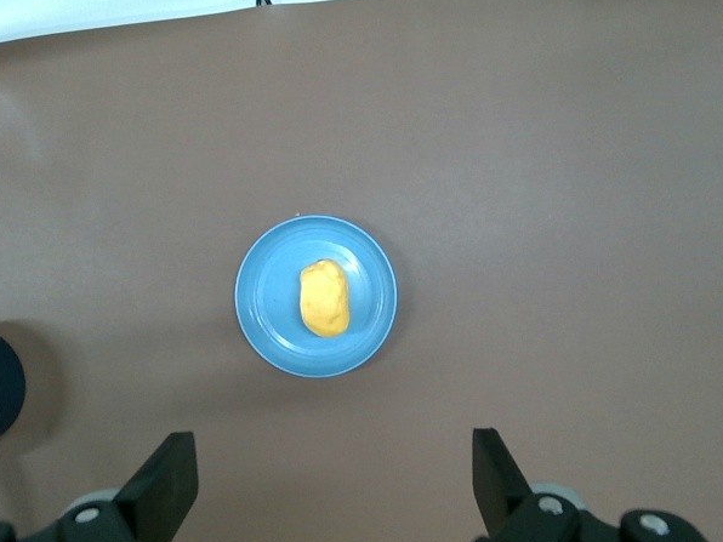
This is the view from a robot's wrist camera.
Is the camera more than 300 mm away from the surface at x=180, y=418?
Yep
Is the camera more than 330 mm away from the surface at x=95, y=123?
Yep
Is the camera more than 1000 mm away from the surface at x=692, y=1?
Nope
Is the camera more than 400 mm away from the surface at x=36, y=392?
Yep
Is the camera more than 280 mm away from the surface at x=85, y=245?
Yep
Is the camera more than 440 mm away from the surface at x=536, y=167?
Yep
